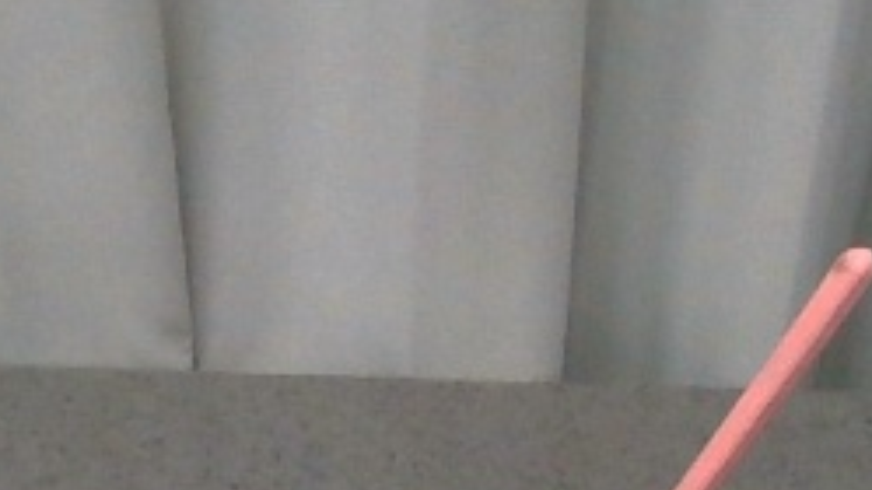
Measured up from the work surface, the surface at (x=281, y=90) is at 13.0 centimetres.
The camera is 34.9 centimetres above the work surface.
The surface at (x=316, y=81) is 13.6 centimetres above the work surface.
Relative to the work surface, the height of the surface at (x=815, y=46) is 15.3 centimetres.
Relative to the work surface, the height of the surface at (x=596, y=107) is 11.6 centimetres.
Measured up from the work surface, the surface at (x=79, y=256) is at 5.9 centimetres.
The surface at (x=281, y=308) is 2.5 centimetres above the work surface.
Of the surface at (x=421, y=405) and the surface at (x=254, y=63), the surface at (x=421, y=405) is lower.
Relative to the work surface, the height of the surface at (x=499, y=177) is 9.8 centimetres.
